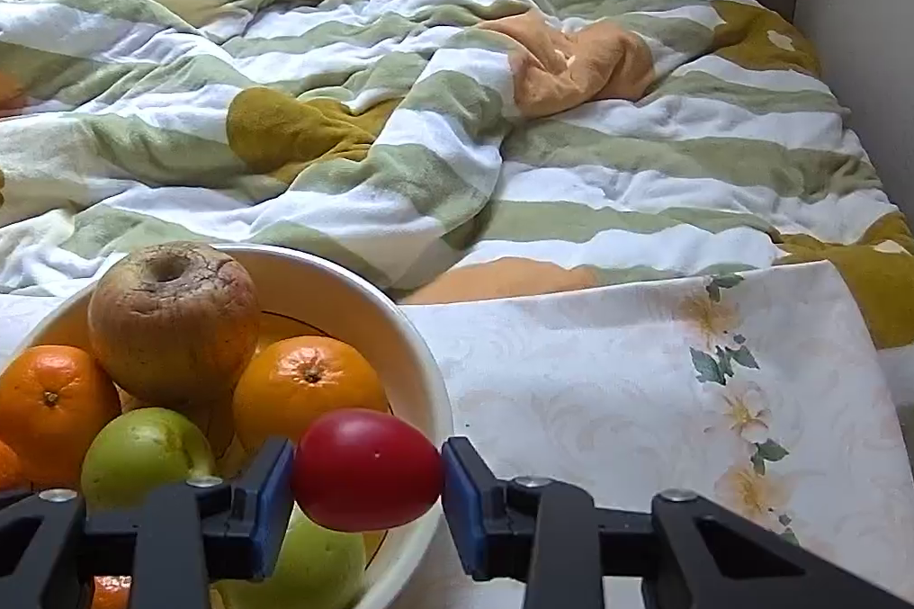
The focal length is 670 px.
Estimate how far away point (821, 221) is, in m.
0.577
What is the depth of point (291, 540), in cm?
19.3
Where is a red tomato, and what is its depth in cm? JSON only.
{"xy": [365, 472], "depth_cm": 12.7}
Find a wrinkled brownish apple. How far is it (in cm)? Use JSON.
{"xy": [175, 310], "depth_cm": 24.1}
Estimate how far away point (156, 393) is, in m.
0.247
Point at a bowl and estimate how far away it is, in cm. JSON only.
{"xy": [306, 290], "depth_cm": 29.7}
